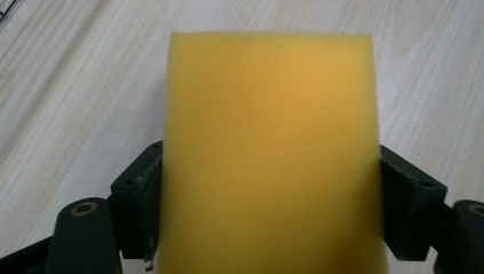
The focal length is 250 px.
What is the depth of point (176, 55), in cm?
7.8
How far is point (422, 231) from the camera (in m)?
0.068
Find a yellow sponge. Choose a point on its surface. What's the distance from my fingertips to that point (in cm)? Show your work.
Where the fingertips would meet: pixel (263, 153), depth ~ 11.4 cm
Yellow sponge: pixel (271, 204), depth ~ 7.2 cm
Ahead = object depth - fingertip depth = 7.2 - 11.4 = -4.2 cm
Right of the fingertips ~ -0.1 cm
Down from the fingertips ~ 1.2 cm
Distance = sqrt(ahead**2 + right**2 + down**2) = sqrt((-4.2)**2 + (-0.1)**2 + 1.2**2) = 4.4 cm
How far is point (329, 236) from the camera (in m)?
0.072
